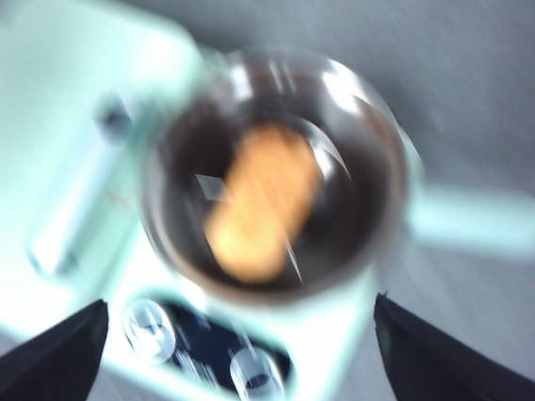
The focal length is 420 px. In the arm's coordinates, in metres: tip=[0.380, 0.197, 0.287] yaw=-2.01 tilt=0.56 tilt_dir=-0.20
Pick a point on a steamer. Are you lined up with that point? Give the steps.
Steamer: at (271, 184)
Spot straight below the gripper: (269, 299)
Gap right in the image: about 0.001 m
Gap up in the image: about 0.066 m
Image right, in the arm's axes = (cos(yaw), sin(yaw)) = (cos(-2.01), sin(-2.01)) = (-0.425, -0.905)
Image up, in the arm's axes = (-sin(yaw), cos(yaw)) = (0.905, -0.425)
Move = gap right * image right + gap up * image up = 0.001 * (-0.425, -0.905) + 0.066 * (0.905, -0.425) = (0.059, -0.029) m
New position = tip + move = (0.380, 0.197) + (0.059, -0.029) = (0.439, 0.168) m
Length of the move = sqrt(0.059^2 + (-0.029)^2) = 0.066 m
Lined up (within 0.02 m)? 0.066 >= 0.02, so no
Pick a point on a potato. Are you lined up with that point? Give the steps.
Potato: at (261, 213)
Spot straight below the gripper: (269, 299)
Gap right in the image: about -0.005 m
Gap up in the image: about 0.048 m
Image right, in the arm's axes = (cos(yaw), sin(yaw)) = (cos(-2.01), sin(-2.01)) = (-0.425, -0.905)
Image up, in the arm's axes = (-sin(yaw), cos(yaw)) = (0.905, -0.425)
Move = gap right * image right + gap up * image up = -0.005 * (-0.425, -0.905) + 0.048 * (0.905, -0.425) = (0.046, -0.016) m
New position = tip + move = (0.380, 0.197) + (0.046, -0.016) = (0.426, 0.181) m
Length of the move = sqrt(0.046^2 + (-0.016)^2) = 0.049 m
Lined up (within 0.02 m)? 0.049 >= 0.02, so no
